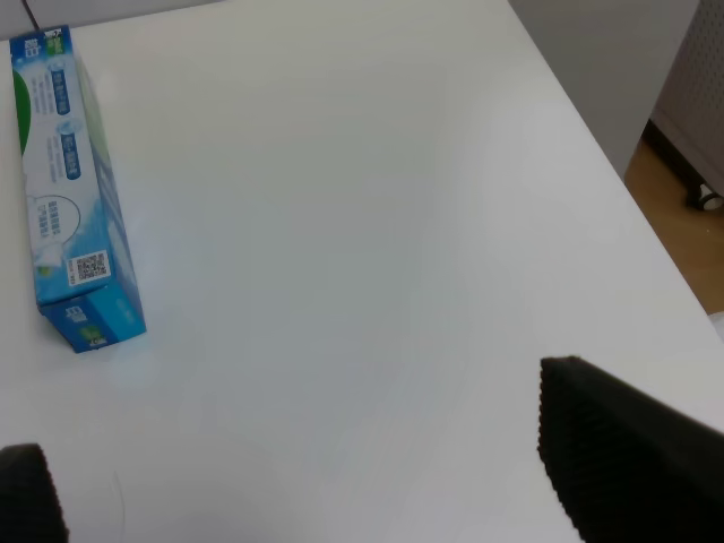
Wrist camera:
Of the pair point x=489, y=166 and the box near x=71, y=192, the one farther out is point x=489, y=166.
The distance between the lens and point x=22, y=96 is 42.4 centimeters.
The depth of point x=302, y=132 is 46.6 centimeters.
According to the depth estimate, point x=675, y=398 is 33.5 centimeters from the camera.
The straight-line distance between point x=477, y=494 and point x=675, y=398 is 11.0 centimeters.
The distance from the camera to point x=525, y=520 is 30.5 centimeters.
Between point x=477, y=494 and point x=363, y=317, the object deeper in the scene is point x=363, y=317.
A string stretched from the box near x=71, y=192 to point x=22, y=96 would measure 10.1 centimeters.
